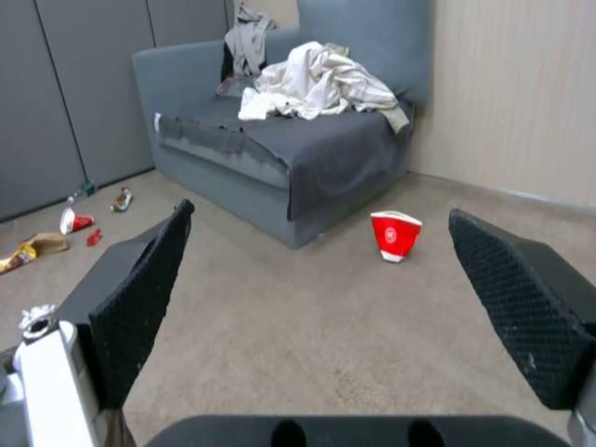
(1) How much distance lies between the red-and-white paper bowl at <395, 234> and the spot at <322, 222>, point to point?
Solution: 27.0 cm
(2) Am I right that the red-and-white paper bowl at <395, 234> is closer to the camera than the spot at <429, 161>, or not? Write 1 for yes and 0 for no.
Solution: 1
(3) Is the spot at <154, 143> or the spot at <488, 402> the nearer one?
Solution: the spot at <488, 402>
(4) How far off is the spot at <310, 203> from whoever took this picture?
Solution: 96.8 cm
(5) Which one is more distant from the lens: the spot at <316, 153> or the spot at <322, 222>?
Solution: the spot at <322, 222>
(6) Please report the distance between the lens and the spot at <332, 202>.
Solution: 107.0 cm
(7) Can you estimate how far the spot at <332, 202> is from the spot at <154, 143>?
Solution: 126.9 cm
